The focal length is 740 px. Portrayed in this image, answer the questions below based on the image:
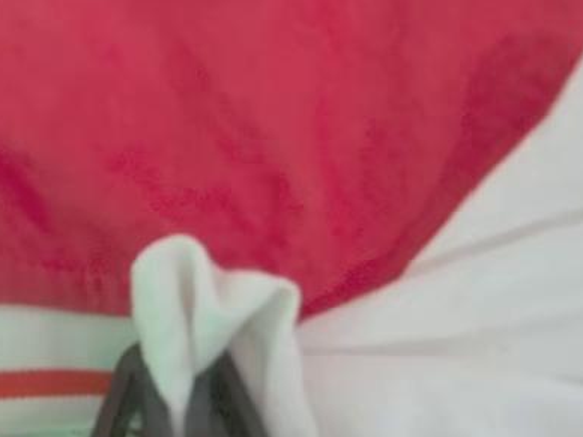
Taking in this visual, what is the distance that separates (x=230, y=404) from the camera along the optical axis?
0.089 m

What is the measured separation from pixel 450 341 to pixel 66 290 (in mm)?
55

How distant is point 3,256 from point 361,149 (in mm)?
54

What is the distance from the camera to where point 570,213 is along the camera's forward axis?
11.7cm

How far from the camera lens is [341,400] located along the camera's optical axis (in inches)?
3.99

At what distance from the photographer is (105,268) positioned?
0.326 ft

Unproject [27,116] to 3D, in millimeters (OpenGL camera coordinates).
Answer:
(-37, 14, -99)

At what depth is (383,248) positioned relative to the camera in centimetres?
11.0

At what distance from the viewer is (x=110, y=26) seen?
10.5 centimetres

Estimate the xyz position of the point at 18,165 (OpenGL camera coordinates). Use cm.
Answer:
(-3.8, 0.8, -9.8)

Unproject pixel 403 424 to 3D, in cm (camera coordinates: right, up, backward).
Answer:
(1.5, -2.8, -10.2)

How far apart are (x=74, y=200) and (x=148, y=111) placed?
0.017 meters

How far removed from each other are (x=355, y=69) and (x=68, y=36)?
0.043m

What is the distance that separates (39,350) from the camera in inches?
3.75

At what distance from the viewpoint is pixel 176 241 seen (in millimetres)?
96

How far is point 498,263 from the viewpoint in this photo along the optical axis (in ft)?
0.370

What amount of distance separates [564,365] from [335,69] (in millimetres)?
55
